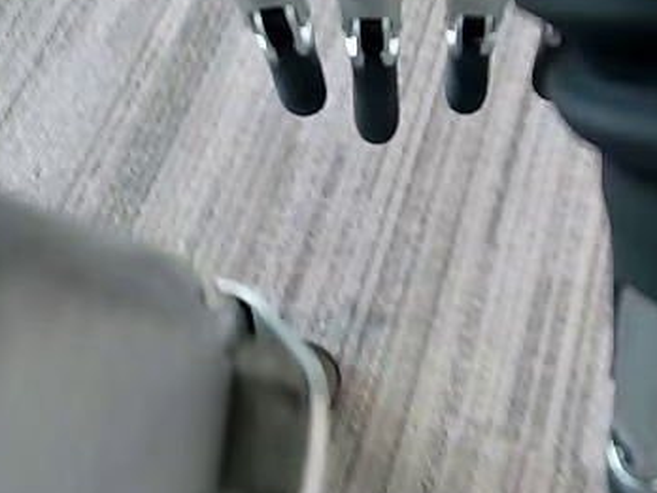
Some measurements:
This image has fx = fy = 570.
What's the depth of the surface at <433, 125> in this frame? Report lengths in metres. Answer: Around 0.454 metres.
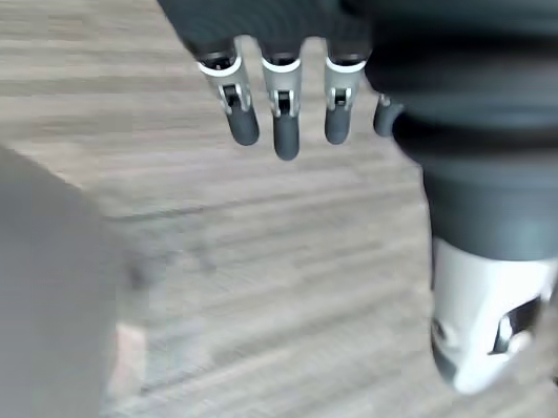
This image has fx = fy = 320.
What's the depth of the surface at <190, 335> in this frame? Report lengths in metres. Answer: Around 0.539 metres.
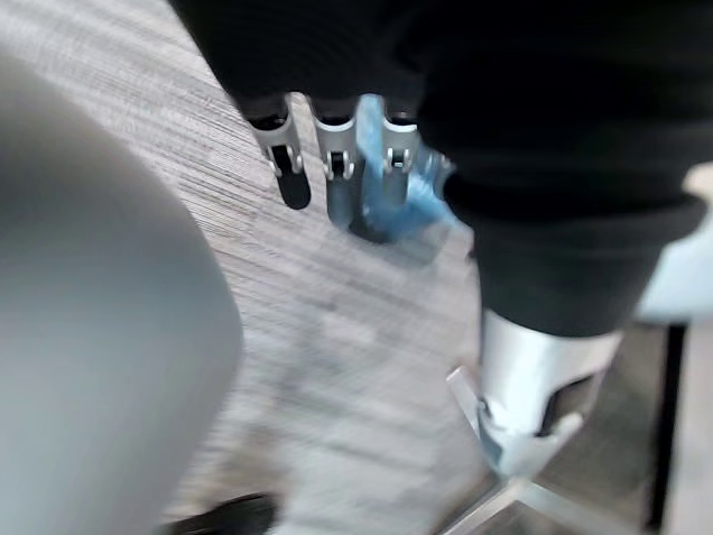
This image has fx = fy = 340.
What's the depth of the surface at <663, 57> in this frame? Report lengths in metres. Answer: Around 0.040 metres.
